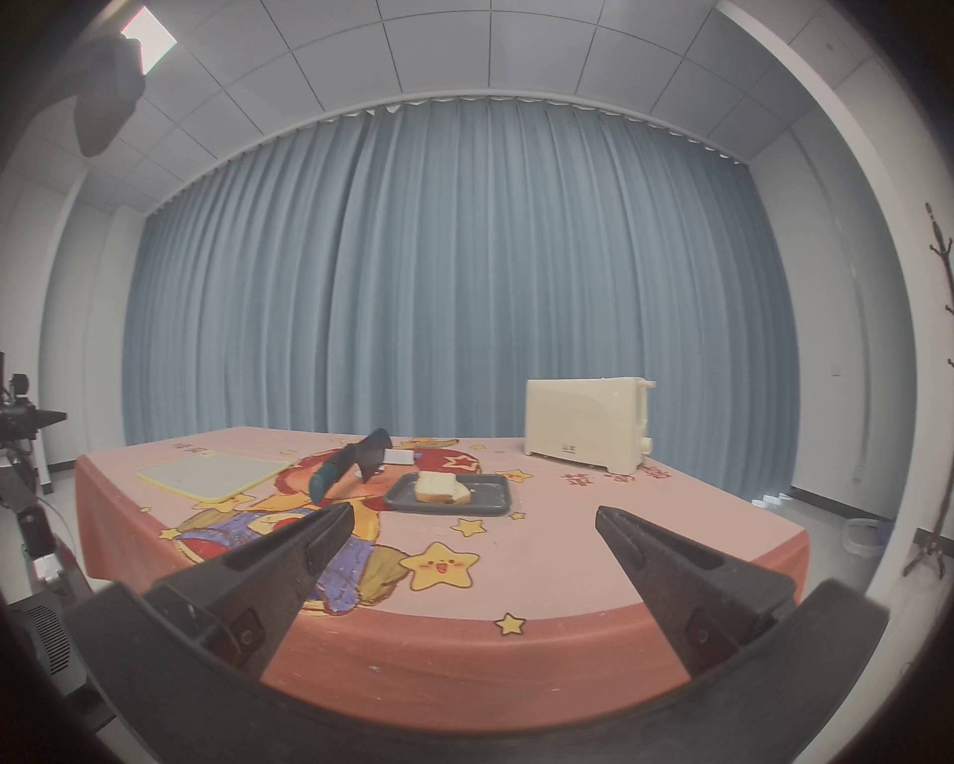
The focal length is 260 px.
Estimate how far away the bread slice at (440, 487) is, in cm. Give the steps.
Physical size: about 5.0 cm
Opposite edges: (414, 485), (456, 489)
Size in pixels = sqrt((456 - 414)^2 + (489 - 485)^2) = 42 px
Distance from the camera = focal length * physical size / size in pixels = 260 * 5.0 / 42 = 31.0 cm
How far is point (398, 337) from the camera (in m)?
1.228
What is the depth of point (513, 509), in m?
0.291
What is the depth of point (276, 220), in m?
1.211
